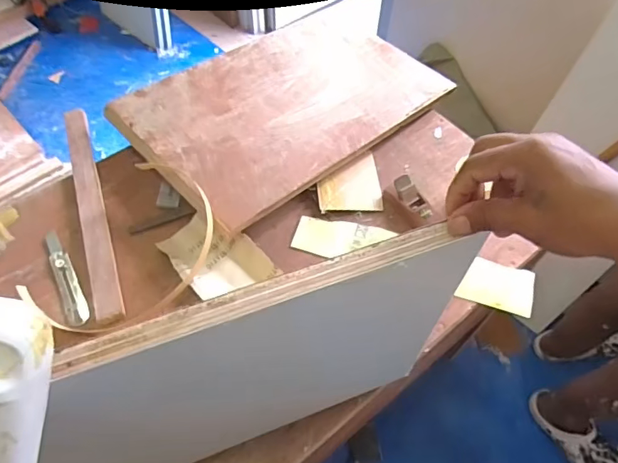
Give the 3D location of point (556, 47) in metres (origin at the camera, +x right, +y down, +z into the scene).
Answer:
(0.623, -0.462, 1.228)

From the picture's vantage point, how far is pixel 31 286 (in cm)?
72.4

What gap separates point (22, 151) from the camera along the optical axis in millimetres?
1750

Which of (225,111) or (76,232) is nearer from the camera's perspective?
(76,232)

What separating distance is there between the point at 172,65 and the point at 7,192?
0.891 metres

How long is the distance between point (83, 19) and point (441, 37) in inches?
68.45

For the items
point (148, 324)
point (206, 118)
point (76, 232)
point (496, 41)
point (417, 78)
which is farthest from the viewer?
point (496, 41)

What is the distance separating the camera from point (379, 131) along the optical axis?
87.2 centimetres

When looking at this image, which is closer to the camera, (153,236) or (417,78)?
(153,236)

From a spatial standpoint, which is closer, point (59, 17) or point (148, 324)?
point (148, 324)

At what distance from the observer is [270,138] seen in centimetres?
84.5

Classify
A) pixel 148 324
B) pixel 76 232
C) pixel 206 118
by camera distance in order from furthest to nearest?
1. pixel 206 118
2. pixel 76 232
3. pixel 148 324

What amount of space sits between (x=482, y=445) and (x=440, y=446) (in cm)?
11.6

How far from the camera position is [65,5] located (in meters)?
2.239

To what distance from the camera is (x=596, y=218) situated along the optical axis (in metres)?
0.306

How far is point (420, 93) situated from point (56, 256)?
0.712 meters

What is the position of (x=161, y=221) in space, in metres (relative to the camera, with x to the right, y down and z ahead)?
(-0.248, -0.017, 0.821)

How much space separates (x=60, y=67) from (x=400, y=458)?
2.019 m

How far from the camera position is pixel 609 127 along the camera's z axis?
3.625 feet

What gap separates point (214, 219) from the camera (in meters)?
0.738

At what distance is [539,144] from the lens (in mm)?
323

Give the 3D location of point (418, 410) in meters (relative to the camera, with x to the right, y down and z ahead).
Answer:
(0.303, 0.494, 1.345)

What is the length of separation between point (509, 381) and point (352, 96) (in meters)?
1.006
